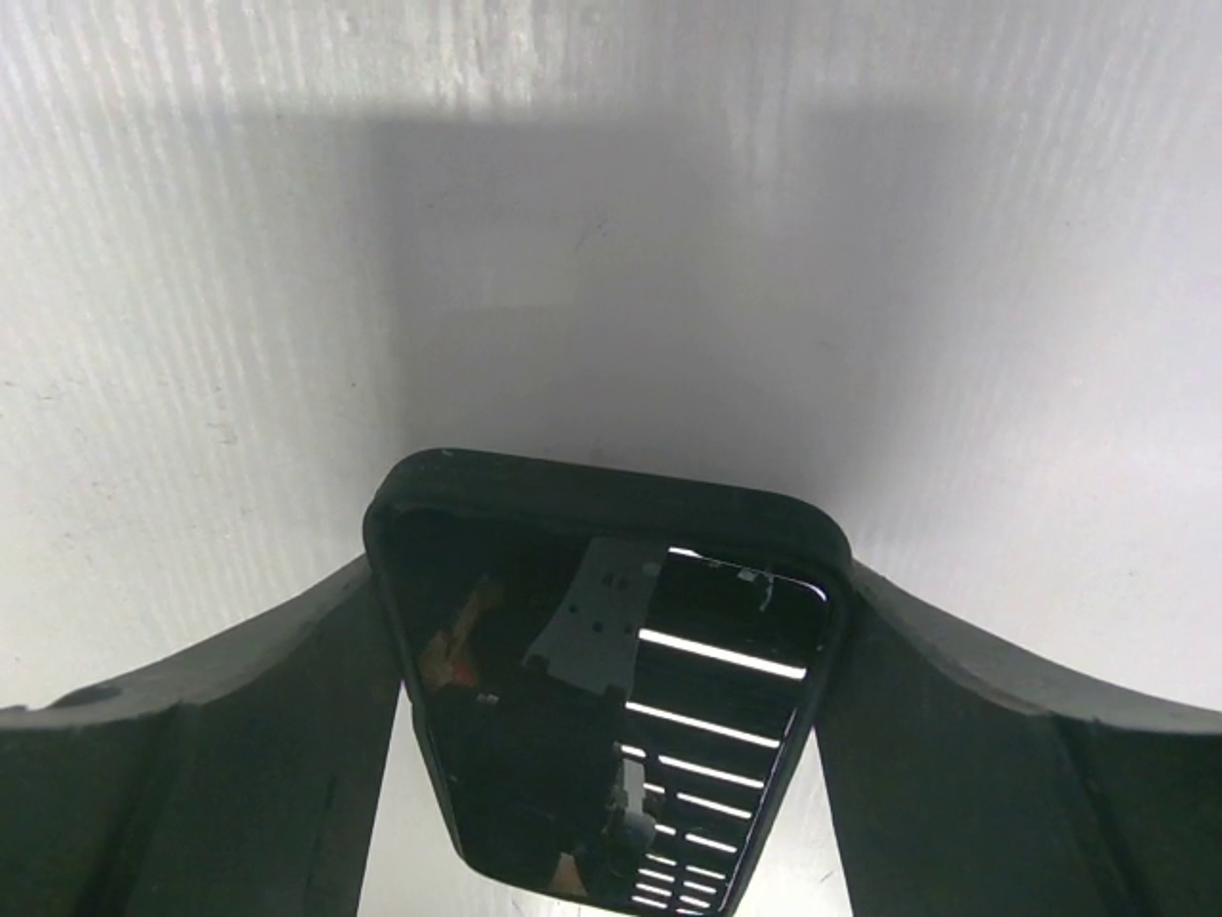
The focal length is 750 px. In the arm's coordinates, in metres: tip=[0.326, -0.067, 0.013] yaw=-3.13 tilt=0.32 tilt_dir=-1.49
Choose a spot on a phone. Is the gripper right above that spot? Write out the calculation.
Phone: at (611, 707)
Going straight down, the gripper lands at: (606, 556)
Error right in the picture ≈ 0.002 m
Error up in the picture ≈ -0.018 m
Picture right, in the arm's axes = (cos(yaw), sin(yaw)) = (cos(-3.13), sin(-3.13)) = (-1.000, -0.012)
Picture up, in the arm's axes = (-sin(yaw), cos(yaw)) = (0.012, -1.000)
Move = error right × picture right + error up × picture up = 0.002 × (-1.000, -0.012) + (-0.018) × (0.012, -1.000) = (-0.002, 0.018) m
Target = tip + move = (0.326, -0.067) + (-0.002, 0.018) = (0.324, -0.049) m
Distance to move = √((-0.002)² + 0.018²) = 0.018 m
Lined up (within 0.02 m)? 0.018 < 0.02, so yes
